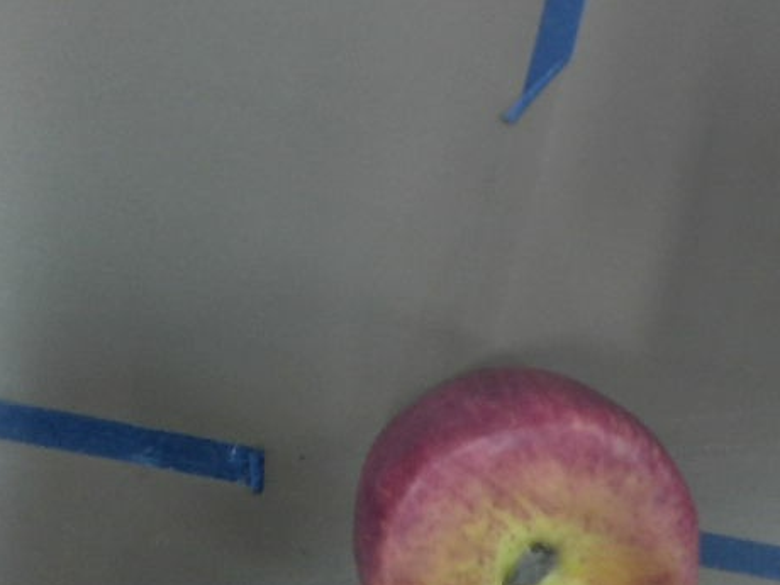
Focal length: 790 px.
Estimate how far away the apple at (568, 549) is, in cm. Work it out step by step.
Real size ~ 6.8 cm
Edges: (355, 549), (697, 549)
Size in pixels = 697 - 355 = 342 px
Distance from the camera = focal length * real size / size in pixels = 790 * 6.8 / 342 = 15.7 cm
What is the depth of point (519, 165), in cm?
19.9
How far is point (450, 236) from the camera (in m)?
0.200
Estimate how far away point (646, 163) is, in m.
0.202
